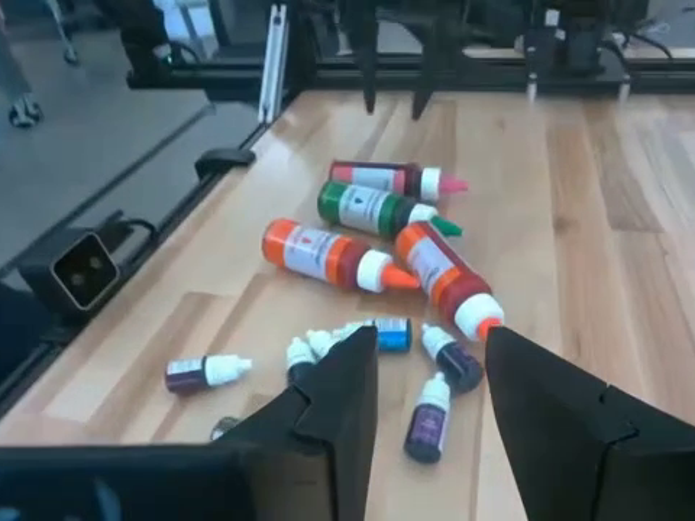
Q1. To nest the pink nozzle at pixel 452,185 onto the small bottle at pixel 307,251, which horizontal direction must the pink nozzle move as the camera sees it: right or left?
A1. left

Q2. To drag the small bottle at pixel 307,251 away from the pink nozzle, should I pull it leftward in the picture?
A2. yes

